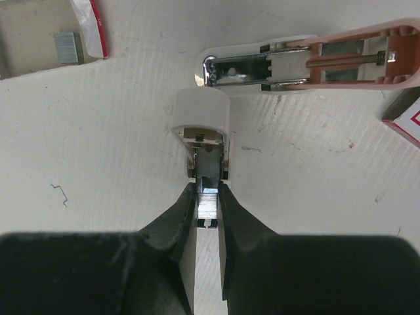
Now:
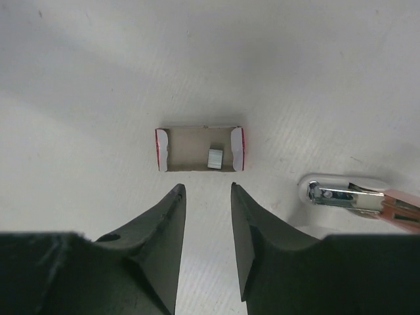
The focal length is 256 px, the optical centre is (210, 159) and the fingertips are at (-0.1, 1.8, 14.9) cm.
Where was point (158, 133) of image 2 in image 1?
out of view
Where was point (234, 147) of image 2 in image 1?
[81, 19]
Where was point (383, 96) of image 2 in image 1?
out of view
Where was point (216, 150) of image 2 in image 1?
[63, 33]
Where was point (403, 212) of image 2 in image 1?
[338, 65]
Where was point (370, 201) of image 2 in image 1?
[289, 65]
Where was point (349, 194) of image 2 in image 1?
[261, 64]
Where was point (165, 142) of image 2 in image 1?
out of view
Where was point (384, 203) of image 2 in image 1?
[310, 64]
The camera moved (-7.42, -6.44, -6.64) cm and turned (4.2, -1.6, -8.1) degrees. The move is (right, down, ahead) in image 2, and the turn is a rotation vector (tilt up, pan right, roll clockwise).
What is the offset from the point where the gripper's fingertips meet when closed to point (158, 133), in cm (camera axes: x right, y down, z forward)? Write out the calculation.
Match in image 1: out of view, so can't triangulate
Estimated depth: about 21.9 cm
Right of the camera = (x - centre x) * depth / focal length = (158 - 210) * 21.9 / 256 = -4.4 cm
Down from the camera = (y - centre y) * depth / focal length = (133 - 159) * 21.9 / 256 = -2.2 cm
From the fingertips = (right, down, depth) - fingertips = (-4.4, -2.2, 21.9) - (-0.1, 1.8, 14.9) = (-4.3, -4.0, 7.0) cm
Between the fingers? no
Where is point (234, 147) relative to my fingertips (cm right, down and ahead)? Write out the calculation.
Match in image 1: (81, 19)
Lens distortion: small
Without the rotation = (81, 19) rotated by (-4.2, 1.6, 8.1) degrees = (113, 29)
Shift in x = 113 - 234 = -121 px
Pixels from centre = 113 - 210 = -97 px
Depth = (focal length * move right - pixels from centre * move ahead) / shift = (256 * (-7.42) - (-97) * (-6.64)) / (-121) = (-1899.52 - 644.08) / (-121) = -2543.6 / (-121) = 21.0 cm
Right of the camera = (x - centre x) * depth / focal length = (234 - 210) * 21.0 / 256 = 2.0 cm
Down from the camera = (y - centre y) * depth / focal length = (147 - 159) * 21.0 / 256 = -1.0 cm
From the fingertips = (right, down, depth) - fingertips = (2.0, -1.0, 21.0) - (-0.1, 1.8, 14.9) = (2.1, -2.8, 6.1) cm
Between the fingers? no
